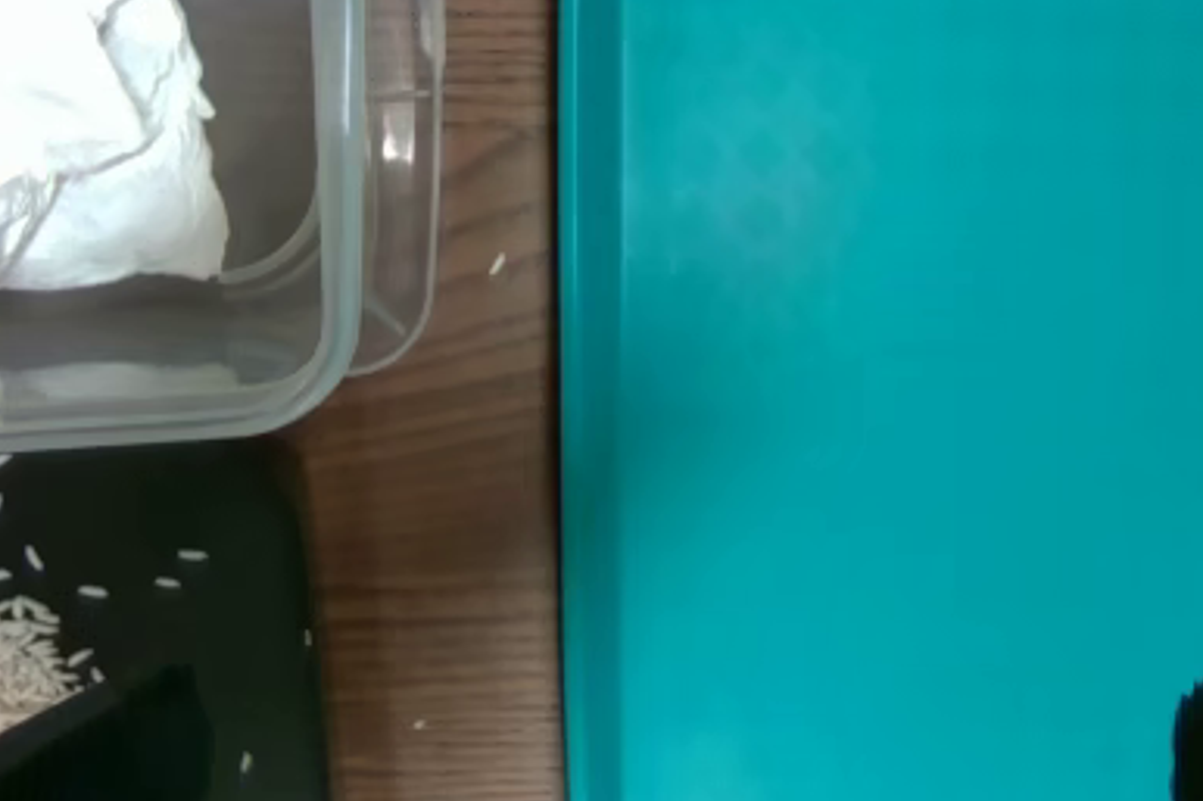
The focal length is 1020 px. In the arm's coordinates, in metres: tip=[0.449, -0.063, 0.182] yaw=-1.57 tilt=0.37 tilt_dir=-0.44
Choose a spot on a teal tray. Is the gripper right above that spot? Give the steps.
Teal tray: at (1079, 82)
Spot straight below the gripper: (582, 399)
Error right in the image: about 0.139 m
Error up in the image: about 0.089 m
Image right, in the arm's axes = (cos(yaw), sin(yaw)) = (cos(-1.57), sin(-1.57)) = (0.001, -1.000)
Image up, in the arm's axes = (-sin(yaw), cos(yaw)) = (1.000, 0.001)
Move = error right * image right + error up * image up = 0.139 * (0.001, -1.000) + 0.089 * (1.000, 0.001) = (0.089, -0.139) m
New position = tip + move = (0.449, -0.063) + (0.089, -0.139) = (0.538, -0.202) m
Length of the move = sqrt(0.089^2 + (-0.139)^2) = 0.165 m
Lined up (within 0.02 m)? 0.165 >= 0.02, so no
